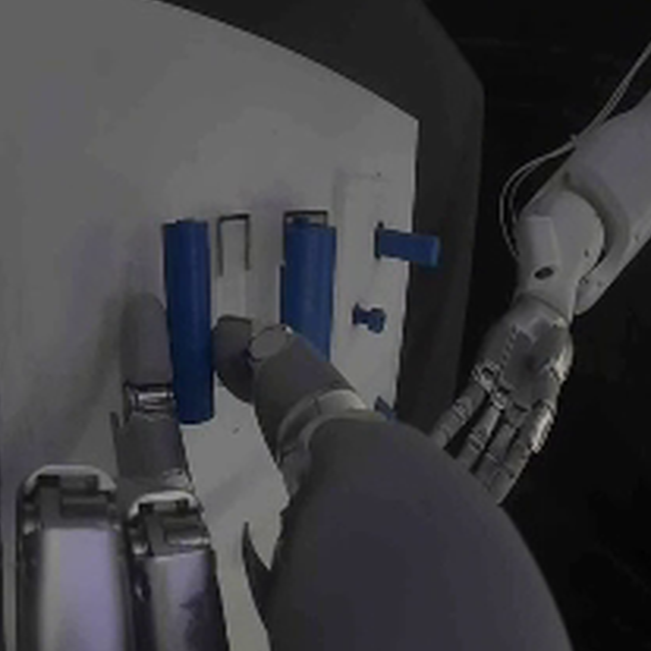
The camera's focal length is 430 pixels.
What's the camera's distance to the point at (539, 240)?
About 408 mm.

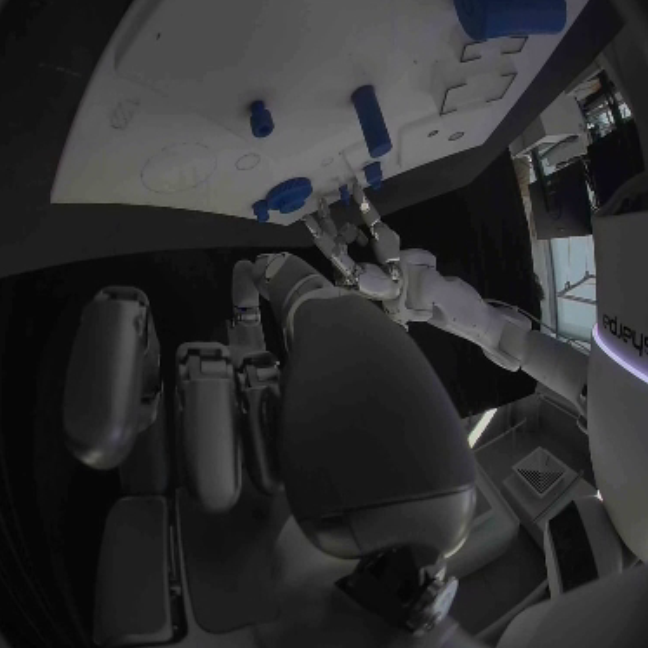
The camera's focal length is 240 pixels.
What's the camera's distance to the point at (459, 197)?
About 1067 mm.

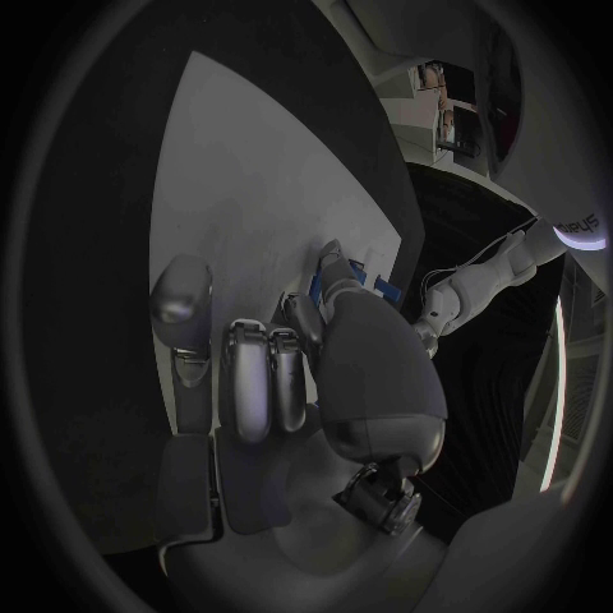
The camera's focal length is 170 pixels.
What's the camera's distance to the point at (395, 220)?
About 268 mm.

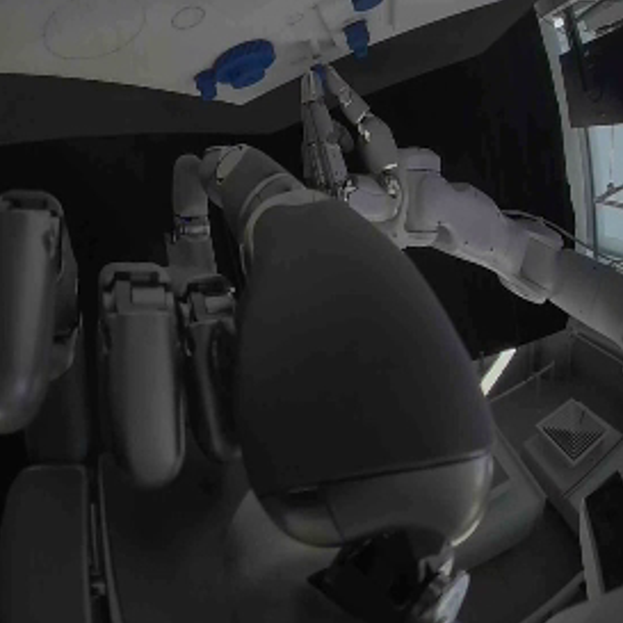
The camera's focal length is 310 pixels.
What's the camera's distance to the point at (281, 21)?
About 199 mm.

